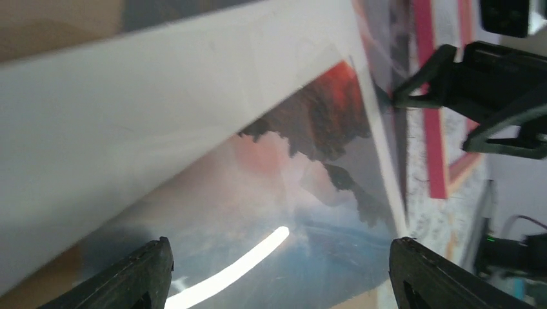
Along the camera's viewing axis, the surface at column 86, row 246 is 3.4 inches out.
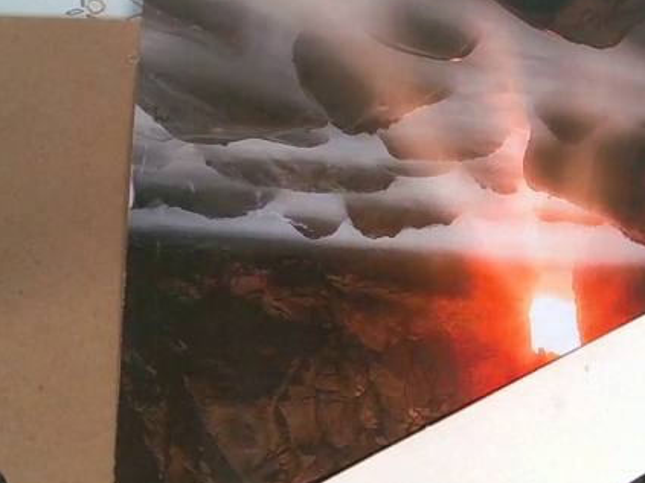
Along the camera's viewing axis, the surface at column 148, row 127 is 8.5 inches out.
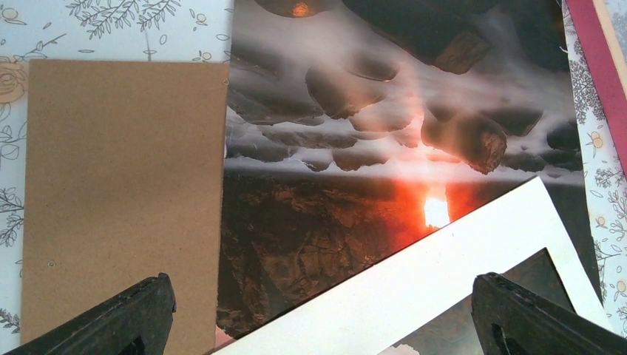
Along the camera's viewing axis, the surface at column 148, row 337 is 3.3 inches out.
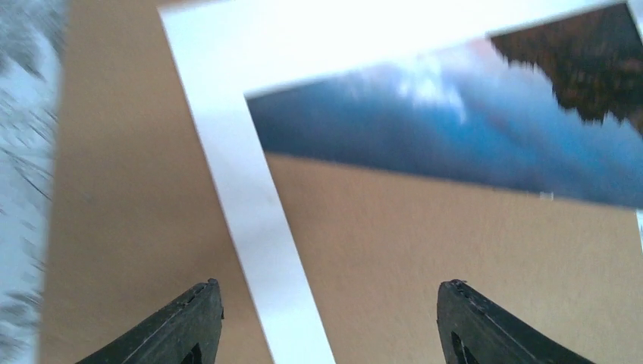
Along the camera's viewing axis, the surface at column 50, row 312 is 5.2 inches out.
